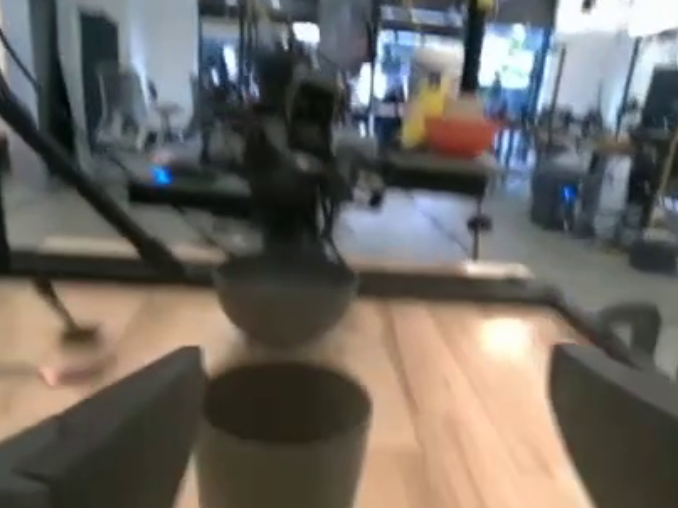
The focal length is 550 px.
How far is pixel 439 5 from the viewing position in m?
1.248

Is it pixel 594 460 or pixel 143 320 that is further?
pixel 143 320

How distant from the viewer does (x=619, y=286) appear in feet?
11.452

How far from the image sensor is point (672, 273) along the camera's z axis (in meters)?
3.810

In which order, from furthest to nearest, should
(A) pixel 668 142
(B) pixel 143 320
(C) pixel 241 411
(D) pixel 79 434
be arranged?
1. (A) pixel 668 142
2. (B) pixel 143 320
3. (C) pixel 241 411
4. (D) pixel 79 434

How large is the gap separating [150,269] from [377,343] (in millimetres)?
310

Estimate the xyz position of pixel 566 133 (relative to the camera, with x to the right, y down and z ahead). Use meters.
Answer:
(1.978, -1.046, 4.830)

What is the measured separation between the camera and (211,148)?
50.2cm

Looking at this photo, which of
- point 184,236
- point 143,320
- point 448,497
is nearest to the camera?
point 448,497

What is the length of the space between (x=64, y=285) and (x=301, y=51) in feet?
1.299

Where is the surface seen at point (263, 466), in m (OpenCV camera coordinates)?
(-0.028, 0.080, 0.201)

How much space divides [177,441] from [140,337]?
1.633 ft

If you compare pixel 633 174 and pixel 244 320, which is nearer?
pixel 244 320

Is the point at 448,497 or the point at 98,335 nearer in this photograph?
the point at 448,497

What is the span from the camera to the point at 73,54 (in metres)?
4.600

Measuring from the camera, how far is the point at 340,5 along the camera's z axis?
3.674 feet

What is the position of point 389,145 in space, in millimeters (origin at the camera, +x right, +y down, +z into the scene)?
(98, -211, 1080)

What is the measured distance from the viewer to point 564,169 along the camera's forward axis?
15.886ft

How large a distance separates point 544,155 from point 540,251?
1.180 meters

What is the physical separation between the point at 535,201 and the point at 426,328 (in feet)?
15.368

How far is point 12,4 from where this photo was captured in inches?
171.16

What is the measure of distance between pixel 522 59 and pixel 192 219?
14.823 ft

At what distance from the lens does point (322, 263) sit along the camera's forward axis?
1.911 ft
